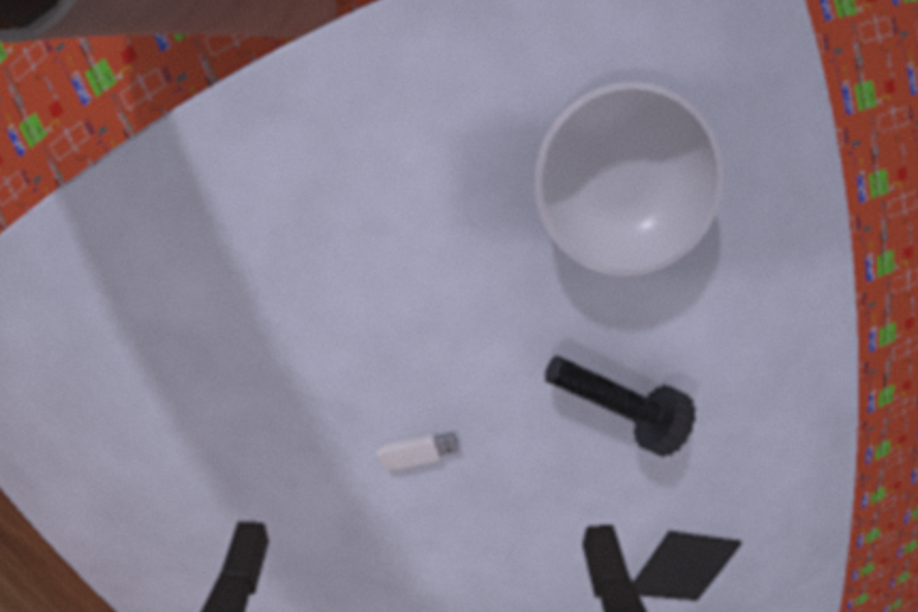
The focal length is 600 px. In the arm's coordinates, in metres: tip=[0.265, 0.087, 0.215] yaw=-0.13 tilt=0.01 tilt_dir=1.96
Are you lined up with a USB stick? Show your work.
USB stick: pixel (416, 450)
Spot straight below the gripper: (430, 255)
Error right in the image ~ -0.006 m
Error up in the image ~ -0.114 m
Image right, in the arm's axes = (cos(yaw), sin(yaw)) = (cos(-0.13), sin(-0.13)) = (0.992, -0.130)
Image up, in the arm's axes = (-sin(yaw), cos(yaw)) = (0.130, 0.992)
Move = error right * image right + error up * image up = -0.006 * (0.992, -0.130) + (-0.114) * (0.130, 0.992) = (-0.021, -0.112) m
New position = tip + move = (0.265, 0.087) + (-0.021, -0.112) = (0.244, -0.025) m
Distance to move = sqrt((-0.021)**2 + (-0.112)**2) = 0.114 m
Lined up (within 0.02 m)? 0.114 >= 0.02, so no
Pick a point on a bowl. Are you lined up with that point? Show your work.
Bowl: pixel (628, 178)
Spot straight below the gripper: (430, 255)
Error right in the image ~ 0.094 m
Error up in the image ~ 0.044 m
Image right, in the arm's axes = (cos(yaw), sin(yaw)) = (cos(-0.13), sin(-0.13)) = (0.992, -0.130)
Image up, in the arm's axes = (-sin(yaw), cos(yaw)) = (0.130, 0.992)
Move = error right * image right + error up * image up = 0.094 * (0.992, -0.130) + 0.044 * (0.130, 0.992) = (0.099, 0.031) m
New position = tip + move = (0.265, 0.087) + (0.099, 0.031) = (0.364, 0.118) m
Distance to move = sqrt(0.099**2 + 0.031**2) = 0.104 m
Lined up (within 0.02 m)? 0.104 >= 0.02, so no
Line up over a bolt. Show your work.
Bolt: pixel (653, 416)
Spot straight below the gripper: (430, 255)
Error right in the image ~ 0.122 m
Error up in the image ~ -0.077 m
Image right, in the arm's axes = (cos(yaw), sin(yaw)) = (cos(-0.13), sin(-0.13)) = (0.992, -0.130)
Image up, in the arm's axes = (-sin(yaw), cos(yaw)) = (0.130, 0.992)
Move = error right * image right + error up * image up = 0.122 * (0.992, -0.130) + (-0.077) * (0.130, 0.992) = (0.111, -0.092) m
New position = tip + move = (0.265, 0.087) + (0.111, -0.092) = (0.376, -0.005) m
Distance to move = sqrt(0.111**2 + (-0.092)**2) = 0.144 m
Already lined up (within 0.02 m)? 0.144 >= 0.02, so no
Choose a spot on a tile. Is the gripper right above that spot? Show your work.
Tile: pixel (685, 565)
Spot straight below the gripper: (430, 255)
Error right in the image ~ 0.193 m
Error up in the image ~ -0.228 m
Image right, in the arm's axes = (cos(yaw), sin(yaw)) = (cos(-0.13), sin(-0.13)) = (0.992, -0.130)
Image up, in the arm's axes = (-sin(yaw), cos(yaw)) = (0.130, 0.992)
Move = error right * image right + error up * image up = 0.193 * (0.992, -0.130) + (-0.228) * (0.130, 0.992) = (0.162, -0.251) m
New position = tip + move = (0.265, 0.087) + (0.162, -0.251) = (0.427, -0.164) m
Distance to move = sqrt(0.162**2 + (-0.251)**2) = 0.299 m
Lined up (within 0.02 m)? 0.299 >= 0.02, so no
